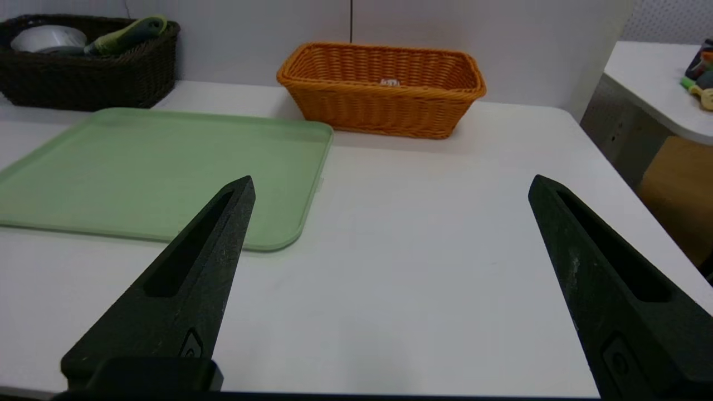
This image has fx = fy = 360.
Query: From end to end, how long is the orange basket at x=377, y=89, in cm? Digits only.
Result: 26.6
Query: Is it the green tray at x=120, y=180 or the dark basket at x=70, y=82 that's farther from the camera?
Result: dark basket
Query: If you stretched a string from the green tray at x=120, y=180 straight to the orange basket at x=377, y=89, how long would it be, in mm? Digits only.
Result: 341
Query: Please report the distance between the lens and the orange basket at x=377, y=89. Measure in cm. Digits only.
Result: 47.6
